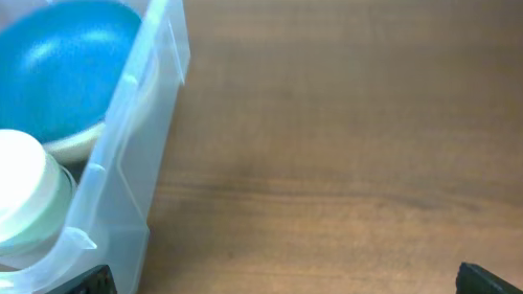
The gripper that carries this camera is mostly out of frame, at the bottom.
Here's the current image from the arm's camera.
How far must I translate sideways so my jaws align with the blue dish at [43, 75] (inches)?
That's 11.3 in left.
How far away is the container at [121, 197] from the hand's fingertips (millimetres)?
About 207 mm straight-line.
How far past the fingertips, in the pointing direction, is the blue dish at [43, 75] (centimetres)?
The blue dish at [43, 75]: 33.8 cm.
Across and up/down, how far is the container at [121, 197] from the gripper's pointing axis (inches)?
You'd move 4.8 in left and 2.5 in down.
